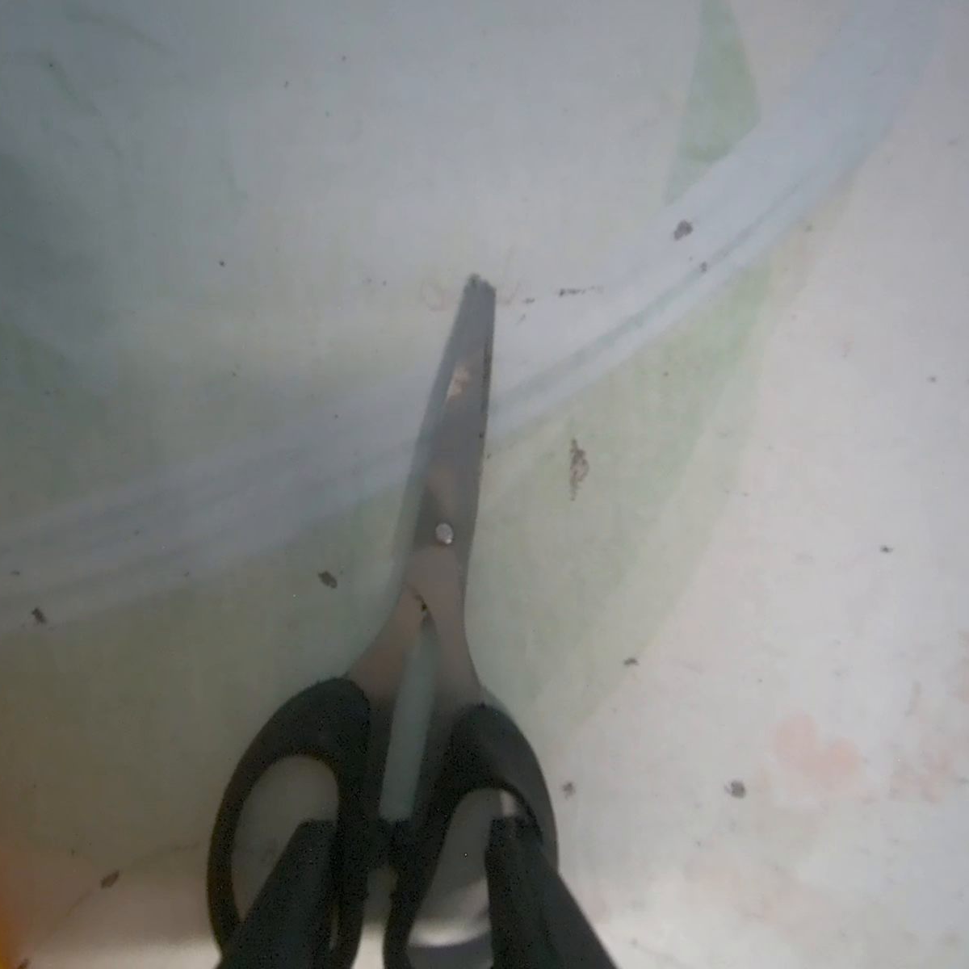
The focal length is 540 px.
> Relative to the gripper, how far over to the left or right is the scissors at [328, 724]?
left 0.5 inches
